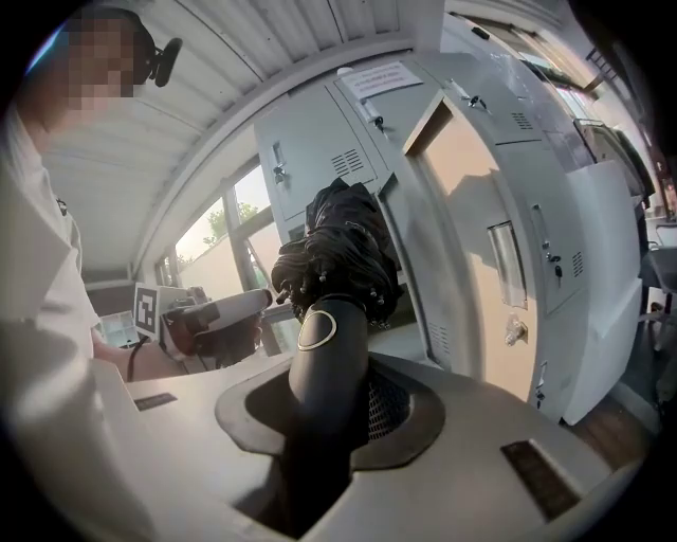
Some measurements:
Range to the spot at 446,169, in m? 0.156 m
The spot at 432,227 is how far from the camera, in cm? 21.2 cm
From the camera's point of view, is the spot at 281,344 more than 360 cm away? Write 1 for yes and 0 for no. 0
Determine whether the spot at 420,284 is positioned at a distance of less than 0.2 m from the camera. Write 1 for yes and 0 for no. 0
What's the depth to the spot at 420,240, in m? 0.261 m
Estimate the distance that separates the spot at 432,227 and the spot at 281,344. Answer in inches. 65.8 in
